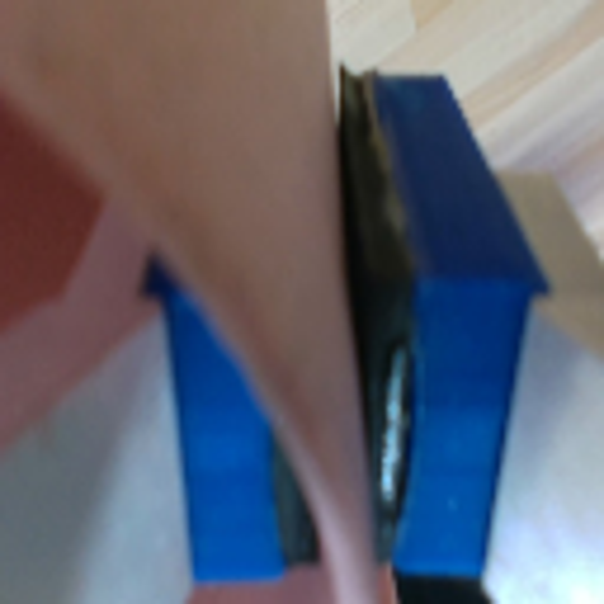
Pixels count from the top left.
1. Which is the far one, pixel (x=578, y=181) or pixel (x=516, y=25)?
Pixel (x=578, y=181)
2. camera to pixel (x=497, y=158) distance pls
58.7 centimeters
3. the depth at pixel (x=431, y=68)?
53.0 centimeters
4. how far away is pixel (x=582, y=125) from the camera in this shot
58.0 centimeters
5. how far is it pixel (x=516, y=25) to pixel (x=573, y=115)
10.3 centimeters
6. What is the distance between the camera and pixel (x=469, y=44)?
52.3 centimeters
7. how far apart pixel (x=582, y=125) and pixel (x=578, y=181)
5.2 centimeters
8. In this picture, how far from the camera is pixel (x=573, y=115)?
57.4 centimeters
